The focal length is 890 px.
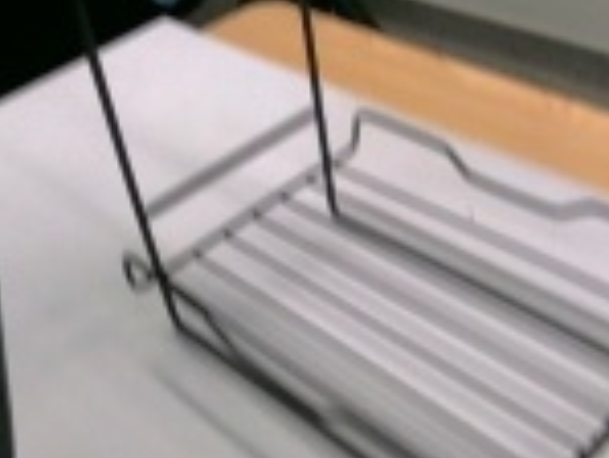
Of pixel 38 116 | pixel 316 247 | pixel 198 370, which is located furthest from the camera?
pixel 38 116

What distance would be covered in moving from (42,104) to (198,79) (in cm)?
10.8

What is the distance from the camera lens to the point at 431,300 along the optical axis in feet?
1.325

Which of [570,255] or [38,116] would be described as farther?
[38,116]

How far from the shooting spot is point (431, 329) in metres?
0.390

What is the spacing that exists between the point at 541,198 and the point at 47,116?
32.8cm

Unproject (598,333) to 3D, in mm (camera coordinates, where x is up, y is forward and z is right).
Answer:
(-44, 374, 124)

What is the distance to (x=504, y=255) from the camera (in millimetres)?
420

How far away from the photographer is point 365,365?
37.8 centimetres

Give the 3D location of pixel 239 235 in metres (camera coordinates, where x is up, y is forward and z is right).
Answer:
(-0.003, 0.462, -0.034)

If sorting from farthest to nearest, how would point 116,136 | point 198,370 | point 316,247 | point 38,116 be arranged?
point 38,116
point 316,247
point 198,370
point 116,136

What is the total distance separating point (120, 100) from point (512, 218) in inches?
11.13

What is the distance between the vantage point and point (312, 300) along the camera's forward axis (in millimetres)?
415

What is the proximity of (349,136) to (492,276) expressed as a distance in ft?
0.477

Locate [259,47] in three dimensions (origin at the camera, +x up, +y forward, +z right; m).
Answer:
(0.134, 0.660, -0.033)

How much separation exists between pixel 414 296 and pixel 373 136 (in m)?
0.139

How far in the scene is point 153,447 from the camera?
35.9 centimetres

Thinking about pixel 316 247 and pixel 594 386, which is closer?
pixel 594 386

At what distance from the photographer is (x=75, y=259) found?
1.524 feet

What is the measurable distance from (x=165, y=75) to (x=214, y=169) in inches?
5.20

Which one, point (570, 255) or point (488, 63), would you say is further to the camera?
point (488, 63)

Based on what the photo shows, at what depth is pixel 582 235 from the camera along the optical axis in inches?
16.76

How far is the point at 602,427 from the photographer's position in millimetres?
310
